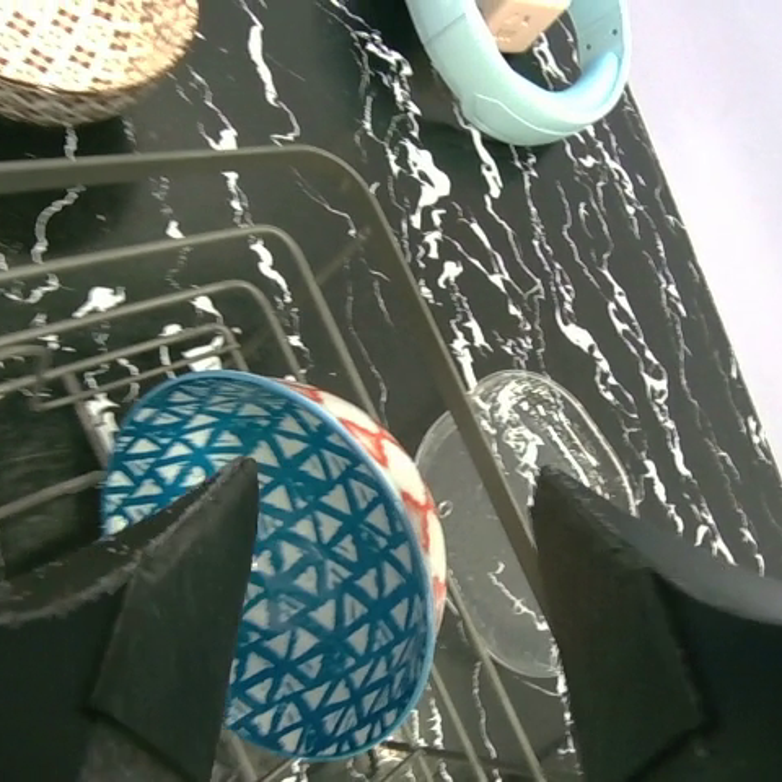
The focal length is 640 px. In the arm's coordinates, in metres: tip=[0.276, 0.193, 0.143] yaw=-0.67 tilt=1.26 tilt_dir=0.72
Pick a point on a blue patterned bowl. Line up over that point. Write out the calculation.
Blue patterned bowl: at (334, 655)
Where the gripper would land: (382, 485)
Error right in the picture ≈ 0.018 m (measured parallel to the ground, though from here the point appears left of the landing spot)
Error up in the picture ≈ -0.042 m
Picture right, in the arm's axes = (cos(yaw), sin(yaw)) = (cos(-0.67), sin(-0.67)) = (0.784, -0.621)
Picture up, in the arm's axes = (-sin(yaw), cos(yaw)) = (0.621, 0.784)
Move = error right × picture right + error up × picture up = 0.018 × (0.784, -0.621) + (-0.042) × (0.621, 0.784) = (-0.012, -0.044) m
New position = tip + move = (0.276, 0.193) + (-0.012, -0.044) = (0.264, 0.149) m
Length of the move = √((-0.012)² + (-0.044)²) = 0.046 m
Lined up to begin with (within 0.02 m)? 0.046 ≥ 0.02, so no
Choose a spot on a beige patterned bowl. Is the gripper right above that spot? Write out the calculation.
Beige patterned bowl: at (33, 61)
Where the gripper would land: (382, 485)
Error right in the picture ≈ -0.104 m
Error up in the picture ≈ 0.186 m
Picture right, in the arm's axes = (cos(yaw), sin(yaw)) = (cos(-0.67), sin(-0.67)) = (0.784, -0.621)
Picture up, in the arm's axes = (-sin(yaw), cos(yaw)) = (0.621, 0.784)
Move = error right × picture right + error up × picture up = -0.104 × (0.784, -0.621) + 0.186 × (0.621, 0.784) = (0.034, 0.210) m
New position = tip + move = (0.276, 0.193) + (0.034, 0.210) = (0.310, 0.403) m
Length of the move = √(0.034² + 0.210²) = 0.213 m
Lined up (within 0.02 m)? 0.213 ≥ 0.02, so no
